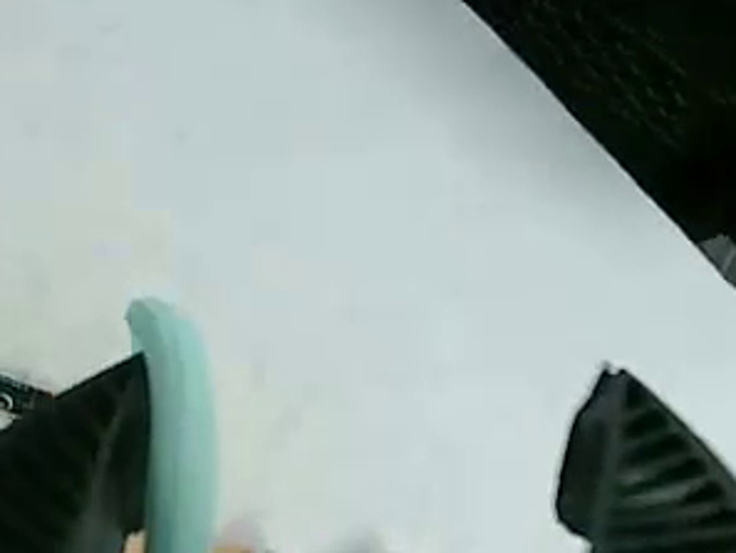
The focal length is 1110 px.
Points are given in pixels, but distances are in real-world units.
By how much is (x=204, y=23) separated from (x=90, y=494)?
351mm

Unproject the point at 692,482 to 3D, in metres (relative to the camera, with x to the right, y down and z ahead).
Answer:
(0.031, 0.019, 0.113)

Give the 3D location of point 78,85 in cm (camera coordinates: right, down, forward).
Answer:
(-10.6, -7.0, 39.9)

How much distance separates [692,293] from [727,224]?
8.40 inches

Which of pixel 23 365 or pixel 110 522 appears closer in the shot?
pixel 110 522

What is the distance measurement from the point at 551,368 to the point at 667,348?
6.5 centimetres

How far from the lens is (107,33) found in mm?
411

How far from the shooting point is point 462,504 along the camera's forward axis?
438 millimetres

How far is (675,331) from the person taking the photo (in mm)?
514

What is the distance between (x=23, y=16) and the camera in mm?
395

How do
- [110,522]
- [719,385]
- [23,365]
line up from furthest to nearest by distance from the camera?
[719,385] → [23,365] → [110,522]

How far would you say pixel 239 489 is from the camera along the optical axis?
1.292ft

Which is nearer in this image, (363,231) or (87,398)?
(87,398)

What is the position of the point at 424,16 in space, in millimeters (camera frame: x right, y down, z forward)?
(25, -114, 490)

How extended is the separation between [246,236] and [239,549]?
0.370 feet

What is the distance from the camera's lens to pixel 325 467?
413 millimetres

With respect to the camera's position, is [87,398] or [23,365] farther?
[23,365]

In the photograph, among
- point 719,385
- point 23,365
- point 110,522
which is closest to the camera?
point 110,522

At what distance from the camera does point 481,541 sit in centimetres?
43.9

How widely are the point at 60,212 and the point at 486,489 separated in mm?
195

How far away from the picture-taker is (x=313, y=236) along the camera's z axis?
17.10 inches

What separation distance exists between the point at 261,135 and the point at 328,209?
0.040m

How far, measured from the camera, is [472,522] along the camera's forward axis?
17.26 inches
